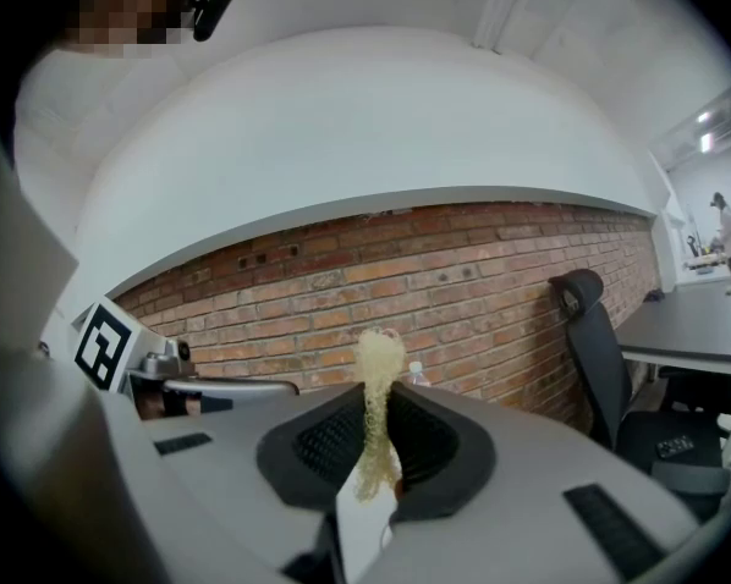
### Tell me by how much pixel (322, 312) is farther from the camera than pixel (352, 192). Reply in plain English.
About 11.8 cm.

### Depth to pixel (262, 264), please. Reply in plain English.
57.2 cm.

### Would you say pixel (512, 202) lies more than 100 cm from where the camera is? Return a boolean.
False

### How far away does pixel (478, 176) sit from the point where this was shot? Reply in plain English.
It's about 42.0 cm away.

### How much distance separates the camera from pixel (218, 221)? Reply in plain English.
44.3 cm, roughly.

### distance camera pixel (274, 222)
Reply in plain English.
It's about 47.4 cm away.

